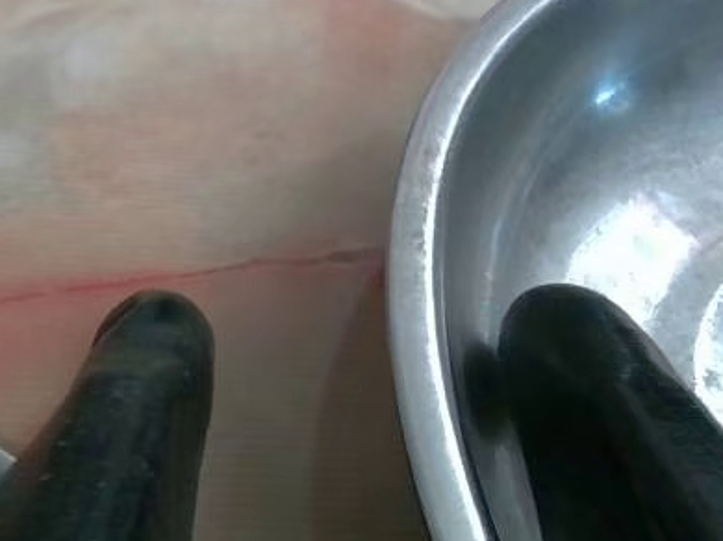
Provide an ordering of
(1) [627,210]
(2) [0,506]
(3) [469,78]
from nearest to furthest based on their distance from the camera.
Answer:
(2) [0,506]
(3) [469,78]
(1) [627,210]

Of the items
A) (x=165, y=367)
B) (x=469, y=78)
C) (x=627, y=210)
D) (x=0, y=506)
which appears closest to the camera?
(x=0, y=506)

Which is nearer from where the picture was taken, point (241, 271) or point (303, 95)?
point (241, 271)

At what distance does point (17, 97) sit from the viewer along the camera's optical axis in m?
0.135

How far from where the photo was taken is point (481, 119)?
11.2 centimetres

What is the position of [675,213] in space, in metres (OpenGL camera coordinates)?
(0.055, 0.010, -0.138)

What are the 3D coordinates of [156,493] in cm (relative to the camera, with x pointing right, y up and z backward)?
(-1.9, -2.0, -6.7)

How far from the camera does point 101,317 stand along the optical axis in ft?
0.366

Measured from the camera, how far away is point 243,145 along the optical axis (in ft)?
0.453

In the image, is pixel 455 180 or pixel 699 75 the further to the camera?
pixel 699 75

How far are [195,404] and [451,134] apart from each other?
0.050 m

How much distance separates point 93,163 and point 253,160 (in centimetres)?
2.8

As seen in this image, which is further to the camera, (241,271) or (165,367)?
(241,271)

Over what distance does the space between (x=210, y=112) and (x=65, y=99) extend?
2.7 centimetres

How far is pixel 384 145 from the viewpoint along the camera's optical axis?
0.144 meters

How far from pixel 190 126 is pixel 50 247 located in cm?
3.6

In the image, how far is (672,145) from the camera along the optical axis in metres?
0.144

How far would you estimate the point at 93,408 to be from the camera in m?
0.076

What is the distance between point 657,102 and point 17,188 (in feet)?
0.376

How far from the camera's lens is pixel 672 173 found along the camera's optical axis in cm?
14.1

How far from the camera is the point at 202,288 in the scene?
11.8cm

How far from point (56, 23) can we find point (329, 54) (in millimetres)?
55

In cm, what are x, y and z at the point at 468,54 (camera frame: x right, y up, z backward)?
(1.6, 3.3, -11.7)
